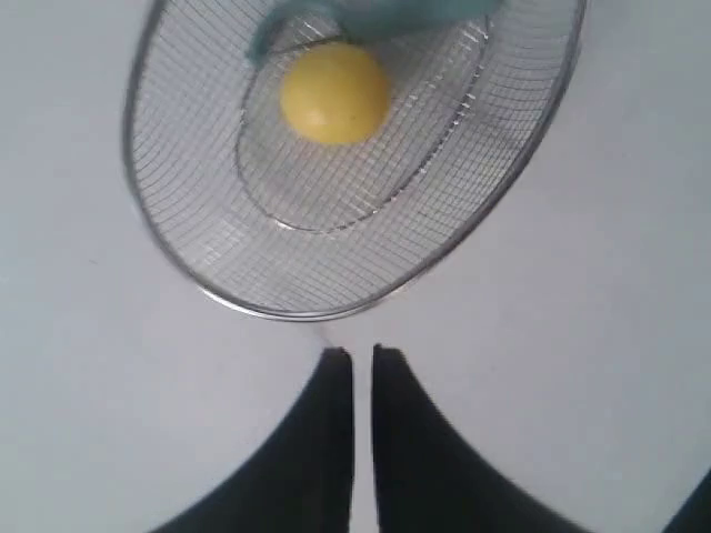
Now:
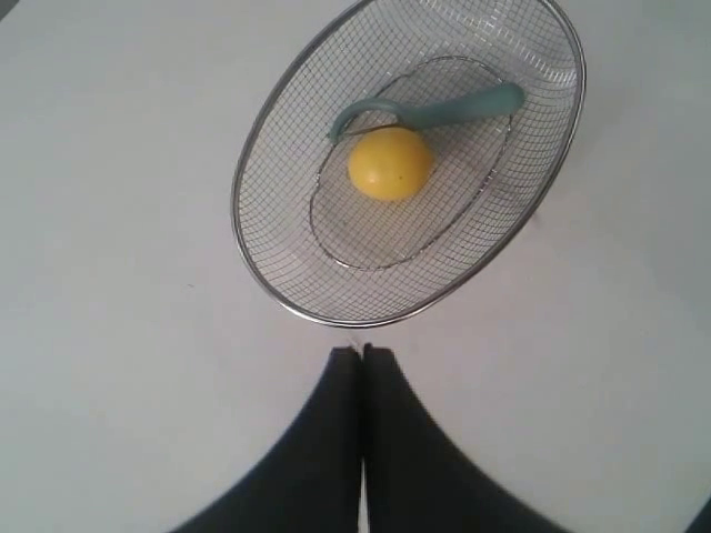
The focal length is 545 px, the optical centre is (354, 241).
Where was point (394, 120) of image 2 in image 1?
[336, 30]
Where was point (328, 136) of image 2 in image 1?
[248, 55]
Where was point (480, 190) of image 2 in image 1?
[454, 123]
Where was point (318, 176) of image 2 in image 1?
[242, 111]
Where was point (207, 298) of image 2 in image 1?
[116, 278]
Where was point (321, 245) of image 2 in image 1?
[257, 204]
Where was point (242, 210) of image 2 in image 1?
[141, 173]
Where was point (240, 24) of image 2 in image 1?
out of view
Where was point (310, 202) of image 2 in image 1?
[235, 149]
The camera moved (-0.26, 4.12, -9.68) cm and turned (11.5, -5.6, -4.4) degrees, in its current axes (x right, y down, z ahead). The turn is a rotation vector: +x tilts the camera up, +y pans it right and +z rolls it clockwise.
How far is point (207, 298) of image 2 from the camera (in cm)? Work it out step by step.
Same point in image 1: (116, 278)
Lens distortion: small
Without the rotation = (116, 278) rotated by (-11.5, 5.6, 4.4) degrees = (165, 371)
Parallax in y = 371 - 298 = 73 px
Pixels from centre = 371 - 241 = 130 px
Depth = (focal length * move down - pixels from centre * move ahead) / parallax = (545 * 4.12 - 130 * (-9.68)) / 73 = (2245.4 - (-1258.4)) / 73 = 3503.8 / 73 = 48.0 cm
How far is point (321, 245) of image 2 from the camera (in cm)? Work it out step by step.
Same point in image 1: (257, 204)
Lens distortion: small
Without the rotation = (257, 204) rotated by (-11.5, 5.6, 4.4) degrees = (310, 308)
Parallax in y = 308 - 245 = 63 px
Pixels from centre = 308 - 241 = 67 px
Depth = (focal length * move down - pixels from centre * move ahead) / parallax = (545 * 4.12 - 67 * (-9.68)) / 63 = (2245.4 - (-648.56)) / 63 = 2893.96 / 63 = 45.9 cm
